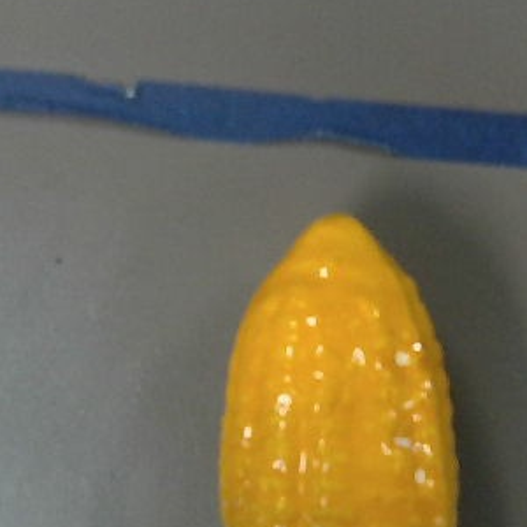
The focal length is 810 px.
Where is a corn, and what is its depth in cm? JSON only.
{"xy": [339, 469], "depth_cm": 12.4}
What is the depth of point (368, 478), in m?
0.124
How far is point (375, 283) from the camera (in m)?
0.130
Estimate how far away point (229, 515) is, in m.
0.133
